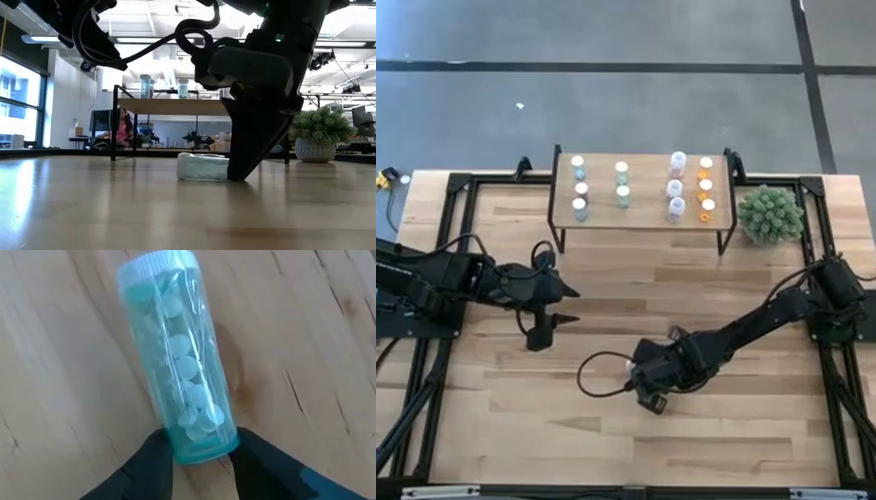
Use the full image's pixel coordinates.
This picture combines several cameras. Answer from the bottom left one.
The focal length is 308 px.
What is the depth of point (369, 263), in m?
0.104
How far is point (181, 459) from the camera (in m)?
0.094
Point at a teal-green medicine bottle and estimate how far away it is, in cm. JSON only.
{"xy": [176, 361], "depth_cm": 8.8}
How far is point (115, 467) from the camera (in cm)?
10.8
